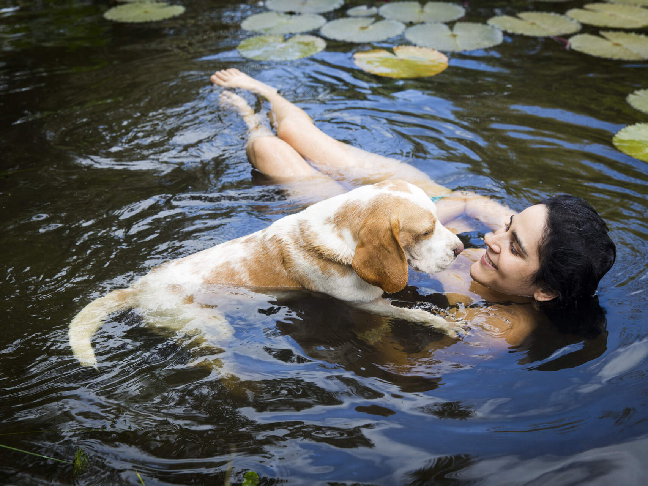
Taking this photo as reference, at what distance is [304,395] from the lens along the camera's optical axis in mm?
2823

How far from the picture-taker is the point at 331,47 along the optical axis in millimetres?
7394

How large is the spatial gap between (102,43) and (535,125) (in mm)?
6350

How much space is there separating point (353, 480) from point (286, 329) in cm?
110

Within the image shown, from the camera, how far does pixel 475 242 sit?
13.3 ft

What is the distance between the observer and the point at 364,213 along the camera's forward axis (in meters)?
3.03

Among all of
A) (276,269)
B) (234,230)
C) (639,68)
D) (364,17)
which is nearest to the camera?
(276,269)

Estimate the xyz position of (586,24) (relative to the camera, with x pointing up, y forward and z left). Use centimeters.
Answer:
(329, 751, -395)

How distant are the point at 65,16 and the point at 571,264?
9352 millimetres

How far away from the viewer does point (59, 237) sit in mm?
3970

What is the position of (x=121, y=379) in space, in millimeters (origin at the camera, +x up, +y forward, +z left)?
(-773, 2911, 1146)

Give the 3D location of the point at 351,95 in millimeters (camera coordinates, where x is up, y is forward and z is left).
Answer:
(1771, 6098, -331)

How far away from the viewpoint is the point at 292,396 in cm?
282

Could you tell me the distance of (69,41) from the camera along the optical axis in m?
7.90

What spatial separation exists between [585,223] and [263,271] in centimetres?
204

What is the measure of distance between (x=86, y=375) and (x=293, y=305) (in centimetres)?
128

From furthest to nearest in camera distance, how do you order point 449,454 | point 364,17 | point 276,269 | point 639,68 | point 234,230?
1. point 364,17
2. point 639,68
3. point 234,230
4. point 276,269
5. point 449,454

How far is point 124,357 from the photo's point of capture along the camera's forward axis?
3.04 meters

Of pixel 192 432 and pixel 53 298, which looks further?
pixel 53 298

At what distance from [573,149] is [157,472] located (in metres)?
4.65

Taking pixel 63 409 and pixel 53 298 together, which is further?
pixel 53 298

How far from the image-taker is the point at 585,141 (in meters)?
5.11

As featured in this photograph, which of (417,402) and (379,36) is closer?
(417,402)
